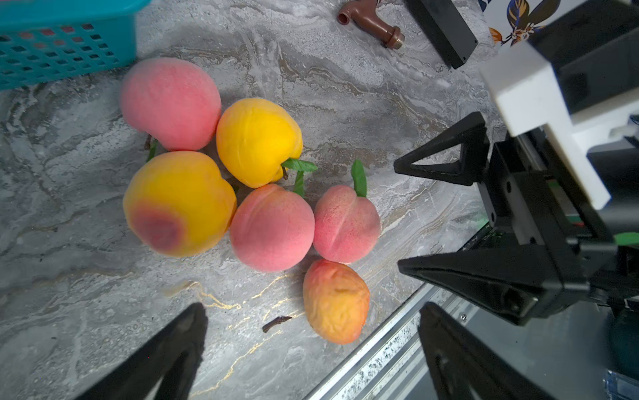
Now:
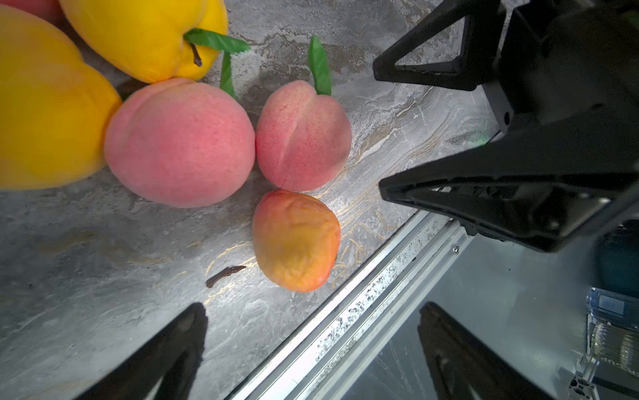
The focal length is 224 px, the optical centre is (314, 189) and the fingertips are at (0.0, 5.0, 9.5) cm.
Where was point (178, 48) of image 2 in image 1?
[277, 171]
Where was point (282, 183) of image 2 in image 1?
[330, 257]
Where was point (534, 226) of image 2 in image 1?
[504, 306]
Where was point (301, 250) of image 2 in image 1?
[343, 310]
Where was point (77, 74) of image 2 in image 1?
[223, 190]
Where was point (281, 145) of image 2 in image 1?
[333, 233]
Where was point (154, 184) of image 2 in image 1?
[258, 259]
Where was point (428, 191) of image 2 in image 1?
[432, 272]
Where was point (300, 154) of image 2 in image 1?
[346, 240]
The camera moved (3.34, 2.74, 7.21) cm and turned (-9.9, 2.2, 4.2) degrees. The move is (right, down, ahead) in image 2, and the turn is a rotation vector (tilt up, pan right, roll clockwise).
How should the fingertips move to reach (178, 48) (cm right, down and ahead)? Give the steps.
Same point in image 1: (277, 171)
Lens distortion: small
Corrected for the turn = (277, 171) rotated by (9.9, -2.2, -4.2) degrees = (264, 134)
Shift in x = 264 - 178 = 86 px
Pixels from centre = 264 - 314 = -50 px
Depth = (focal length × move right - pixels from centre × move ahead) / shift = (224 × 3.34 - (-50) × 7.21) / 86 = (748.16 - (-360.5)) / 86 = 1108.66 / 86 = 12.9 cm
Right of the camera ≈ -7.8 cm
Down from the camera ≈ -7.6 cm
Offset = (right, down, depth) - fingertips = (-7.8, -7.6, 12.9) - (0.0, 5.0, 9.5) = (-7.8, -12.6, 3.4) cm
Would the fingertips close on that exact spot? no
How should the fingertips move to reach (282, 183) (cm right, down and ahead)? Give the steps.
Same point in image 1: (330, 257)
Lens distortion: small
Corrected for the turn = (330, 257) rotated by (9.9, -2.2, -4.2) degrees = (324, 215)
Shift in x = 324 - 282 = 42 px
Pixels from centre = 324 - 314 = 10 px
Depth = (focal length × move right - pixels from centre × move ahead) / shift = (224 × 3.34 - 10 × 7.21) / 42 = (748.16 - 72.1) / 42 = 676.06 / 42 = 16.1 cm
Right of the camera = (x - centre x) × depth / focal length = (282 - 314) × 16.1 / 224 = -2.3 cm
Down from the camera = (y - centre y) × depth / focal length = (183 - 189) × 16.1 / 224 = -0.4 cm
Offset = (right, down, depth) - fingertips = (-2.3, -0.4, 16.1) - (0.0, 5.0, 9.5) = (-2.3, -5.4, 6.6) cm
Would the fingertips close on that exact spot? no
